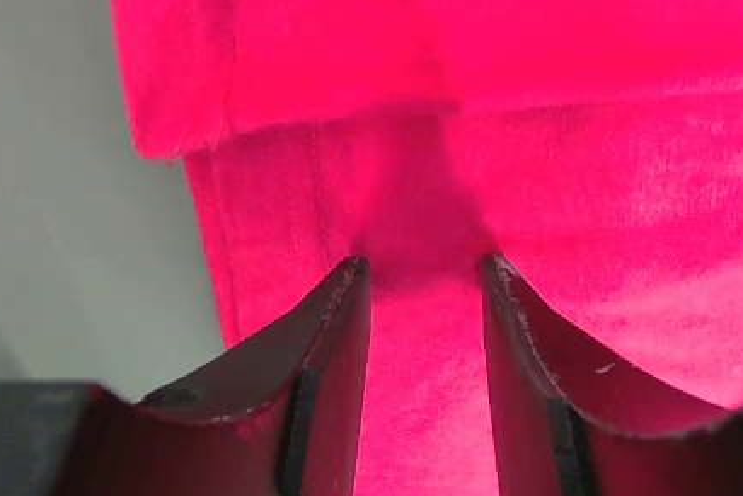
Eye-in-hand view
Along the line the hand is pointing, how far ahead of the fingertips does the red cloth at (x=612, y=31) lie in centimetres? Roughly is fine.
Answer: 2 centimetres
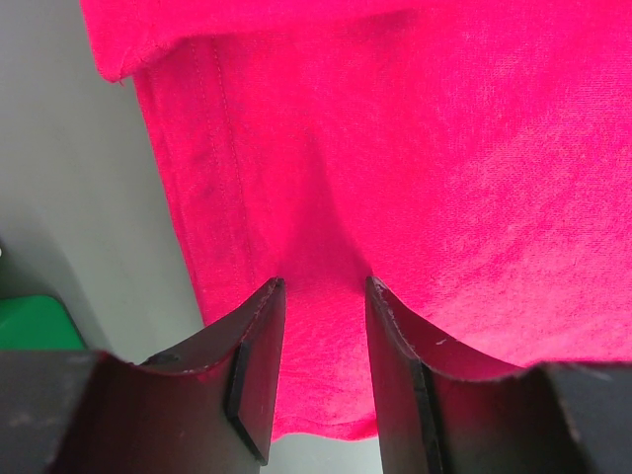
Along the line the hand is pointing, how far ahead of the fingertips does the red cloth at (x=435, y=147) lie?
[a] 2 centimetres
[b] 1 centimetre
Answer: [a]
